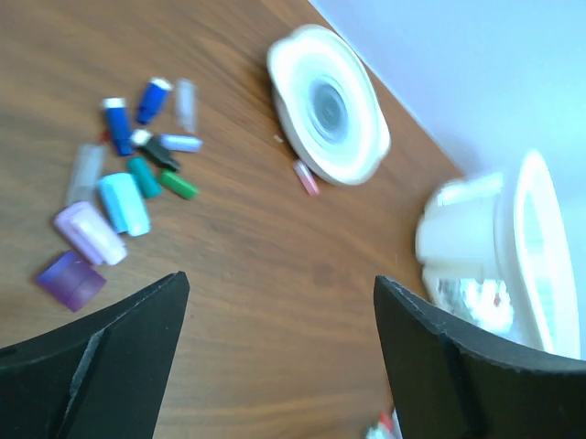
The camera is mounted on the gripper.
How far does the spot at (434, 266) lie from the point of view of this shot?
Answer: about 22.2 inches
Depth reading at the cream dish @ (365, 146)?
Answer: about 18.7 inches
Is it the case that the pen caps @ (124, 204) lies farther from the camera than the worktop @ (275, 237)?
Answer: no
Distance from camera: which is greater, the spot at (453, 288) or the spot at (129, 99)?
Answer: the spot at (453, 288)
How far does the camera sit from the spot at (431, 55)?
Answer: about 20.4 inches
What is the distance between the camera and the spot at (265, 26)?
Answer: about 15.3 inches
